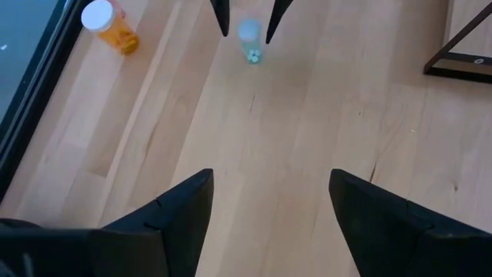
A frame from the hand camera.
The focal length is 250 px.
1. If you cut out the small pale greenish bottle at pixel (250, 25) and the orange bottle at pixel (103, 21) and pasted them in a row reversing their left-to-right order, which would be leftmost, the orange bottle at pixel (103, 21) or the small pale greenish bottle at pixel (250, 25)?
the small pale greenish bottle
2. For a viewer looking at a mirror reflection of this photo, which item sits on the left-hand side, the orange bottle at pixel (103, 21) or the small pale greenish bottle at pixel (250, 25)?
the small pale greenish bottle
